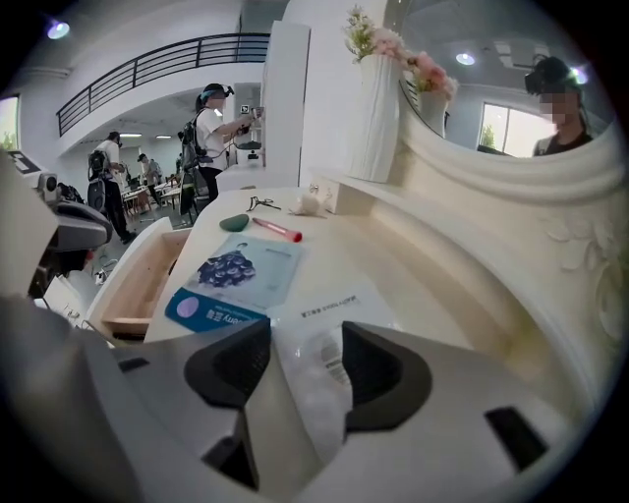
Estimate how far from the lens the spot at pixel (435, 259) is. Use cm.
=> around 20.4 cm
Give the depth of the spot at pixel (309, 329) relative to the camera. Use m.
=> around 0.117 m
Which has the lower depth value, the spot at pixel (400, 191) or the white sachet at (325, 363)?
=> the white sachet at (325, 363)
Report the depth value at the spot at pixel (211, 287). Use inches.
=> around 5.6 in
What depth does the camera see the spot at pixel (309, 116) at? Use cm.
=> around 71.8 cm
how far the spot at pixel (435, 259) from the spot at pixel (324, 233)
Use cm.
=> around 19.9 cm
